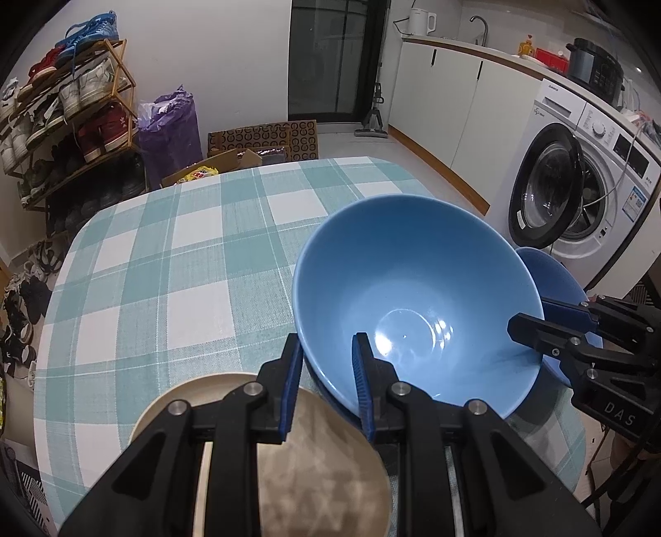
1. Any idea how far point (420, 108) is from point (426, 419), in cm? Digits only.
185.4
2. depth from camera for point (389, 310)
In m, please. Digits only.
0.205
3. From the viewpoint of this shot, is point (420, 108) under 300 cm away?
Yes
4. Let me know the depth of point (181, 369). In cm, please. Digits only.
20.2
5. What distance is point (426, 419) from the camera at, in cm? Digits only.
6.2
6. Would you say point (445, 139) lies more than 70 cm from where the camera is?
Yes
